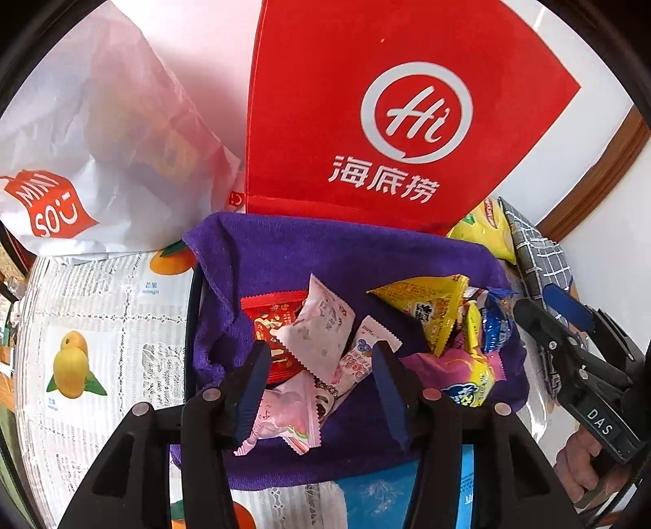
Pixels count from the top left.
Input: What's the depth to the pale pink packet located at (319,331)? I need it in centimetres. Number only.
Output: 17.0
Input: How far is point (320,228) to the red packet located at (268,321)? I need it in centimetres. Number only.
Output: 9.6
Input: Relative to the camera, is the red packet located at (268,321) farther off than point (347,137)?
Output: yes
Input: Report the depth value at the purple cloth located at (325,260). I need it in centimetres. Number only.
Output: 23.9
